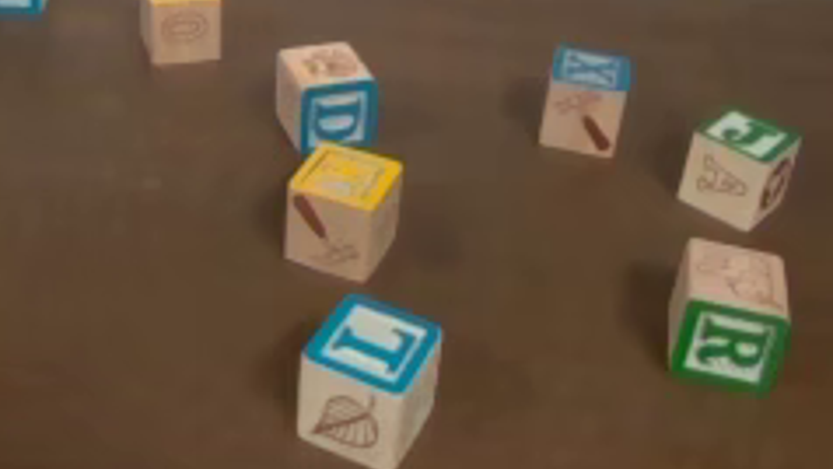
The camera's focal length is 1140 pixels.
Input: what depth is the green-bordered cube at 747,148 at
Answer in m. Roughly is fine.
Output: about 0.42 meters
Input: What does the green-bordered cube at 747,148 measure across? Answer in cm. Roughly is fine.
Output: about 4 centimeters
